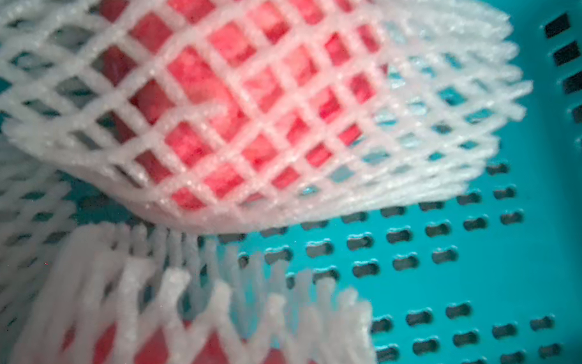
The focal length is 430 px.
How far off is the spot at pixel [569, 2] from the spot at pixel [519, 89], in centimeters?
Estimated: 8.1 centimeters.
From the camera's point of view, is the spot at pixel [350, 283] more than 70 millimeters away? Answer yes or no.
yes
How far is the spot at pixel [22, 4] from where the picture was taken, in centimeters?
About 7.6 centimeters from the camera.
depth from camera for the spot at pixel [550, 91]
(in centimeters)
18.9 centimeters from the camera.
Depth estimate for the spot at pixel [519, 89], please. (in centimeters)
The depth is 12.3 centimeters.
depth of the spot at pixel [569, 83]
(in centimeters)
The spot at pixel [569, 83] sits about 18.8 centimeters away.
